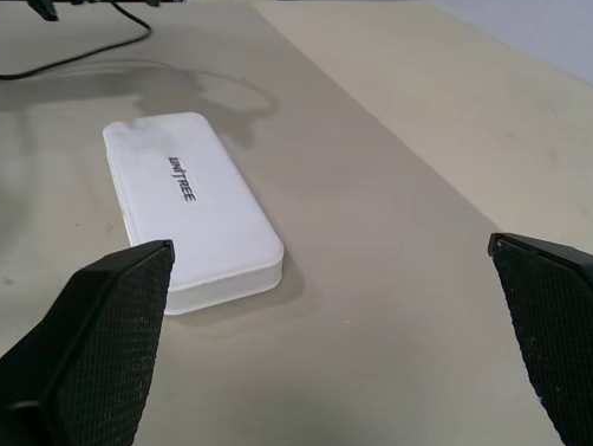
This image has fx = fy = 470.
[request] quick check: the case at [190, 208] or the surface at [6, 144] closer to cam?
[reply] case at [190, 208]
